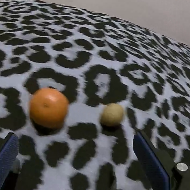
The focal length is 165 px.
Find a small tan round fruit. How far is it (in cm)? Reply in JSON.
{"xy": [112, 114], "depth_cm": 17.4}
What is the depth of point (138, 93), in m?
0.234
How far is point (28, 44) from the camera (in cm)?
24.9
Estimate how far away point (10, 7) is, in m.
0.352
